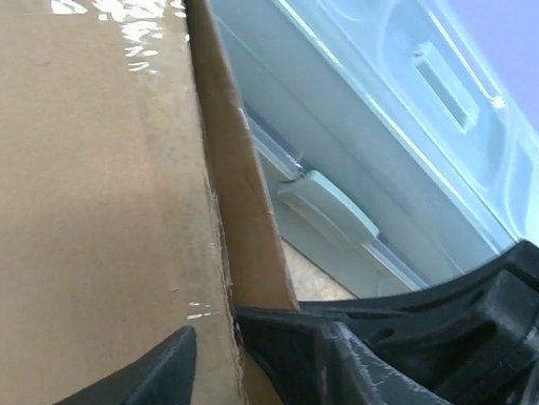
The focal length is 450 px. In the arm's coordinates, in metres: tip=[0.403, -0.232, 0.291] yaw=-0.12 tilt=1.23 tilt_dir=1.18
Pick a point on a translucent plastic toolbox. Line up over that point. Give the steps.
Translucent plastic toolbox: pixel (412, 174)
Where the gripper would land: (188, 342)
Error right in the picture ≈ 0.189 m
Error up in the picture ≈ 0.144 m
Picture right, in the arm's axes = (cos(yaw), sin(yaw)) = (cos(-0.12), sin(-0.12)) = (0.993, -0.120)
Picture up, in the arm's axes = (-sin(yaw), cos(yaw)) = (0.120, 0.993)
Move = error right × picture right + error up × picture up = 0.189 × (0.993, -0.120) + 0.144 × (0.120, 0.993) = (0.205, 0.120) m
New position = tip + move = (0.403, -0.232) + (0.205, 0.120) = (0.608, -0.112) m
Length of the move = √(0.205² + 0.120²) = 0.238 m
Lined up before the move (within 0.02 m)? 0.238 ≥ 0.02, so no
